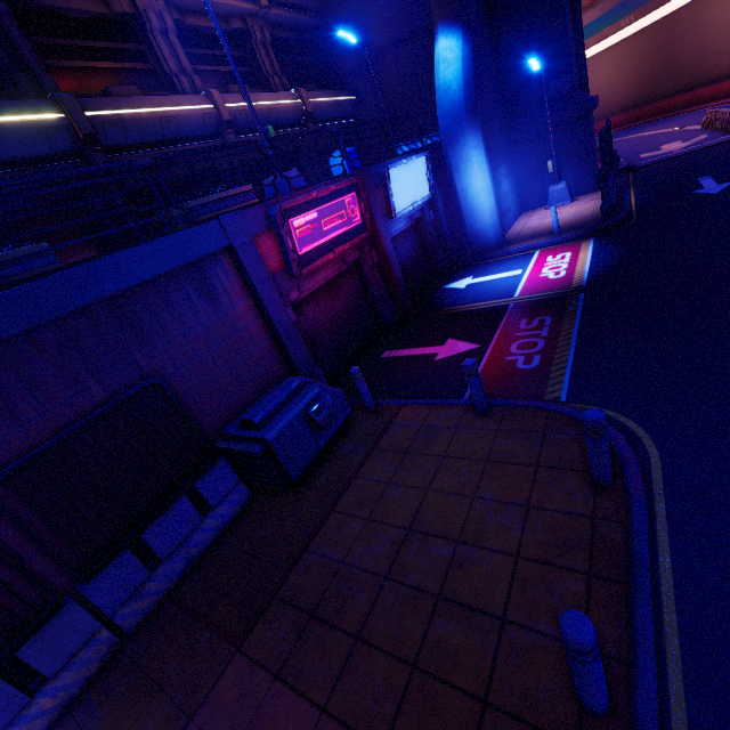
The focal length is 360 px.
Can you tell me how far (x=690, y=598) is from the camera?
11.2ft

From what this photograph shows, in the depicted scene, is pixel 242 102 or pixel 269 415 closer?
pixel 269 415

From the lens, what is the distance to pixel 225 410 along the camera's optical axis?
7.20 meters

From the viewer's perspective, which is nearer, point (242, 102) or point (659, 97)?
point (242, 102)

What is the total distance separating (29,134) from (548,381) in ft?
43.2

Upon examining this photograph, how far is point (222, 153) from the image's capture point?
45.8 ft

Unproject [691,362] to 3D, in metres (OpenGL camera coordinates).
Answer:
(5.35, 0.05, -5.98)

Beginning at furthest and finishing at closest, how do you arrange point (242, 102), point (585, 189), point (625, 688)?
point (585, 189) > point (242, 102) > point (625, 688)

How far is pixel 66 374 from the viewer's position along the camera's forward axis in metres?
5.24

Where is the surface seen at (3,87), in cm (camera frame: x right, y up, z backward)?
(-923, 710, -933)

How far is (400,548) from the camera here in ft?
15.6

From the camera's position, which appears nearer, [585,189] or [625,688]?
[625,688]

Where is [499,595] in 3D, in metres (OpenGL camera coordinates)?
(1.41, -2.43, -3.84)

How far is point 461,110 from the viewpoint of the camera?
1369cm

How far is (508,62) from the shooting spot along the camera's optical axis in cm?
1722

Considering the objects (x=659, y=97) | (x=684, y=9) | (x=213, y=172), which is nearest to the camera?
(x=213, y=172)

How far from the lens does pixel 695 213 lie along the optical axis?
37.1 feet

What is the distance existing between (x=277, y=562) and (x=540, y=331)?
7330 mm

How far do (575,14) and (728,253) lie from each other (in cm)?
1633

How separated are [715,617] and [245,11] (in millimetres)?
21919

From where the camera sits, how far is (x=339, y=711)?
11.4 ft

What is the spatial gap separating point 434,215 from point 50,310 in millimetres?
13938

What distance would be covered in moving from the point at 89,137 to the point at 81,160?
656 mm
